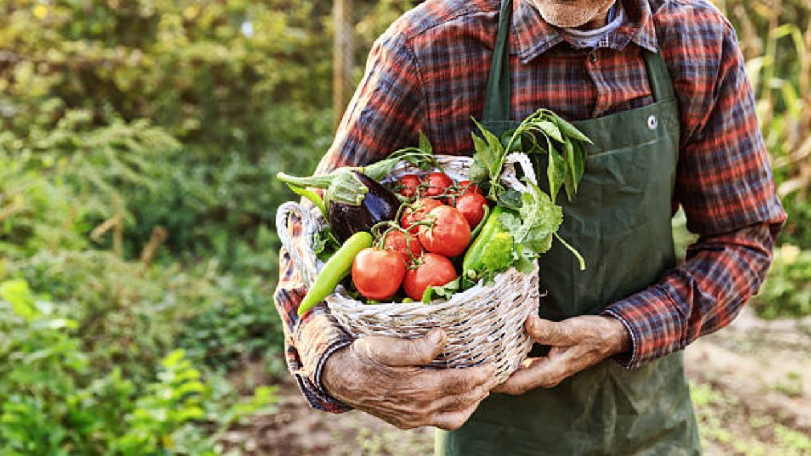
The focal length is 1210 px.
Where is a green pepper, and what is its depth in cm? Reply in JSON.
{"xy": [335, 270], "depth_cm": 150.7}
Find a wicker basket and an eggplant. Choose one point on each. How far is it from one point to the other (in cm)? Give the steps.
Wicker basket: pixel (458, 316), depth ≈ 145.9 cm
Eggplant: pixel (364, 211), depth ≈ 155.9 cm
Gap in the image plane ≈ 17.3 cm
Depth gap = 155.9 - 145.9 = 10.0 cm
Total distance = √(gap in the image plane² + depth gap²) = √(17.3² + 10.0²) = 20.0 cm
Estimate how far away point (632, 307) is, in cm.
174.8
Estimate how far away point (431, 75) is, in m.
1.690
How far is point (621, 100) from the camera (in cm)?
172.3
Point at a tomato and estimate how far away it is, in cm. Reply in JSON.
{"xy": [428, 275], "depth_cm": 148.3}
